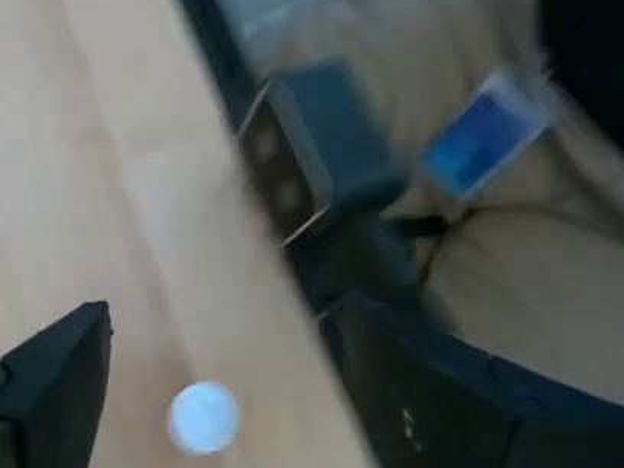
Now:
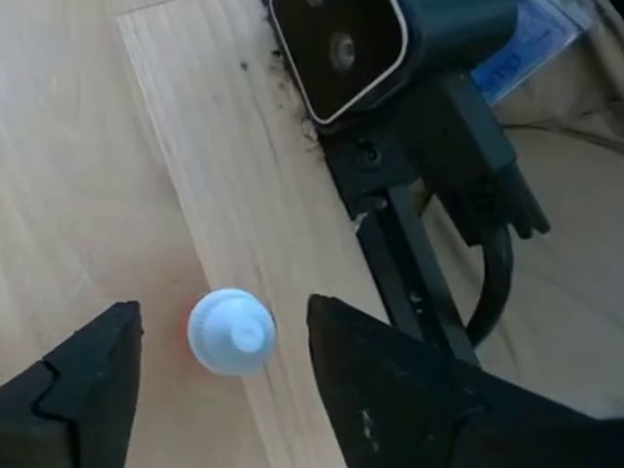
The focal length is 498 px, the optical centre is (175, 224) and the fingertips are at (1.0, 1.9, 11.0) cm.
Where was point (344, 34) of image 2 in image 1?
[287, 183]
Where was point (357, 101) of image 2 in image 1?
[301, 232]
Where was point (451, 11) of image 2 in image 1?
[349, 175]
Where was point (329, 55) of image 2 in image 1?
[277, 199]
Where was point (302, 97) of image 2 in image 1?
[270, 219]
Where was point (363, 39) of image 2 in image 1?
[298, 189]
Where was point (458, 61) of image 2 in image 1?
[370, 206]
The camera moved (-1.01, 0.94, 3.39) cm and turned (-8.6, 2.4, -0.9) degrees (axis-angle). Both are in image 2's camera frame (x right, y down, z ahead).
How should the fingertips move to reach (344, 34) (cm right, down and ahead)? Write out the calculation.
In image 1: (287, 183)
Lens distortion: small
With the camera's turn undone = (287, 183) rotated by (8.6, -2.4, 0.9) degrees = (269, 109)
Parallax in x = 269 - 344 = -75 px
Pixels from centre = 269 - 175 = 94 px
Depth = (focal length * move right - pixels from centre * move ahead) / parallax = (498 * (-1.01) - 94 * 3.39) / (-75) = (-502.98 - 318.66) / (-75) = -821.64 / (-75) = 11.0 cm
Right of the camera = (x - centre x) * depth / focal length = (344 - 175) * 11.0 / 498 = 3.7 cm
Down from the camera = (y - centre y) * depth / focal length = (34 - 224) * 11.0 / 498 = -4.2 cm
From the fingertips = (right, down, depth) - fingertips = (3.7, -4.2, 11.0) - (1.0, 1.9, 11.0) = (2.7, -6.1, 0.0) cm
Between the fingers? no
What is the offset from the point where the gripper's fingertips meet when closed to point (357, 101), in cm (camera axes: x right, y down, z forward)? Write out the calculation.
In image 1: (301, 232)
Lens distortion: small
With the camera's turn undone = (301, 232) rotated by (8.6, -2.4, 0.9) degrees = (280, 159)
Parallax in x = 280 - 357 = -77 px
Pixels from centre = 280 - 175 = 105 px
Depth = (focal length * move right - pixels from centre * move ahead) / parallax = (498 * (-1.01) - 105 * 3.39) / (-77) = (-502.98 - 355.95) / (-77) = -858.93 / (-77) = 11.2 cm
Right of the camera = (x - centre x) * depth / focal length = (357 - 175) * 11.2 / 498 = 4.1 cm
Down from the camera = (y - centre y) * depth / focal length = (101 - 224) * 11.2 / 498 = -2.8 cm
From the fingertips = (right, down, depth) - fingertips = (4.1, -2.8, 11.2) - (1.0, 1.9, 11.0) = (3.1, -4.7, 0.2) cm
Between the fingers? no
